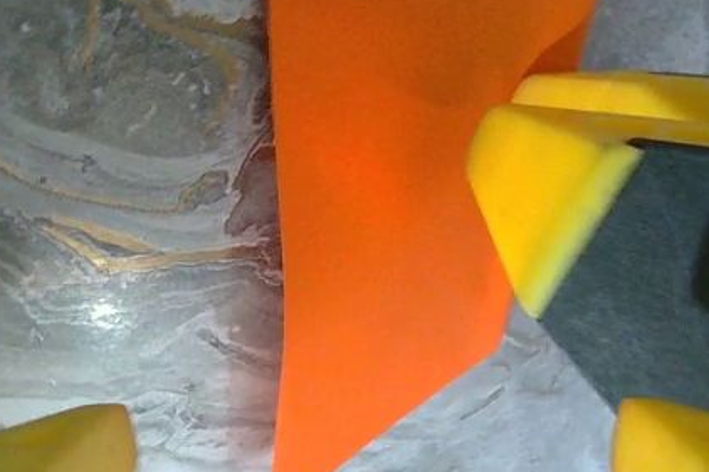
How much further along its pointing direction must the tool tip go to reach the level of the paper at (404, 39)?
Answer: About 6.2 cm.
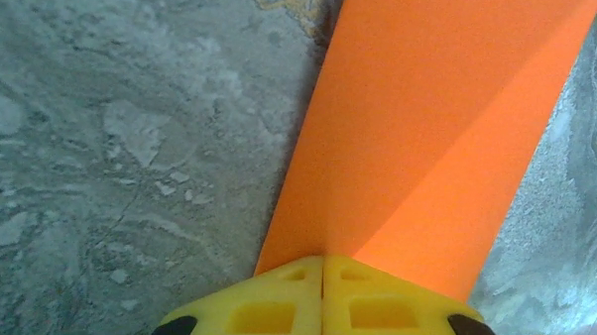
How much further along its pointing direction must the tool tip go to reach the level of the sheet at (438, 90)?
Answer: About 1.9 cm.
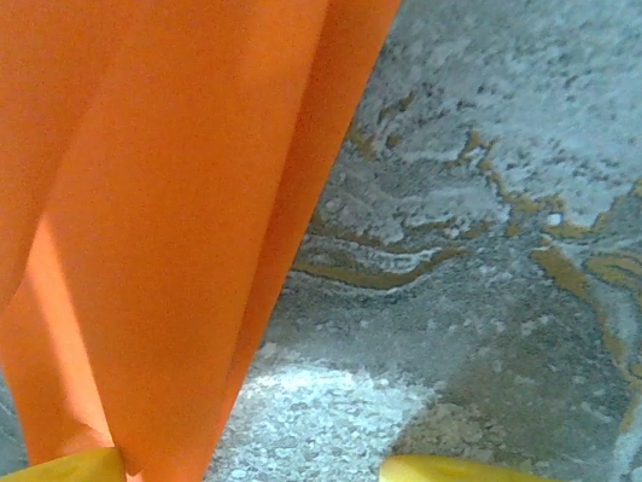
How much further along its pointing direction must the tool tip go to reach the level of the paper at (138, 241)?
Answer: About 0.5 cm.
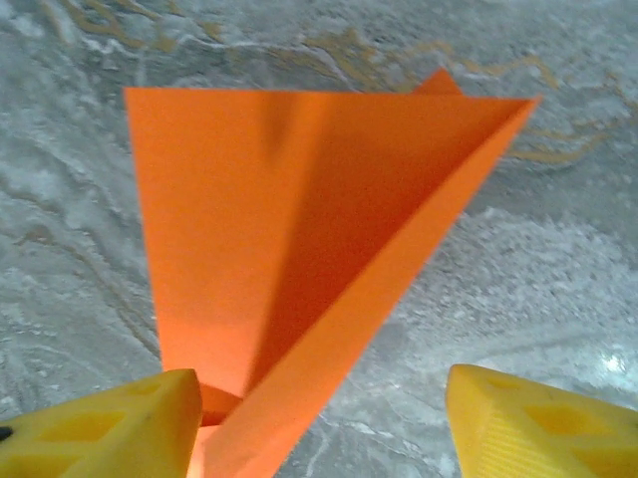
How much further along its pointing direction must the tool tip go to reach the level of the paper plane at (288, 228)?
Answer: About 3.9 cm.
